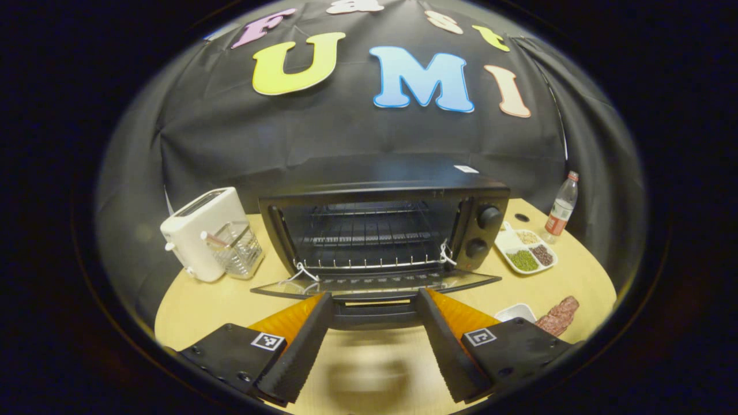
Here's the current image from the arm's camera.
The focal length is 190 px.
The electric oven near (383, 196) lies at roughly 0.206 meters from the camera.
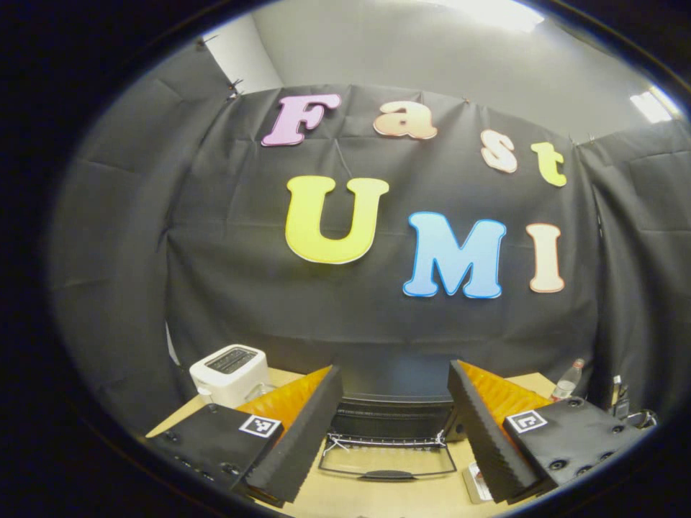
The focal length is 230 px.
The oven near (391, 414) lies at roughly 0.433 meters from the camera.
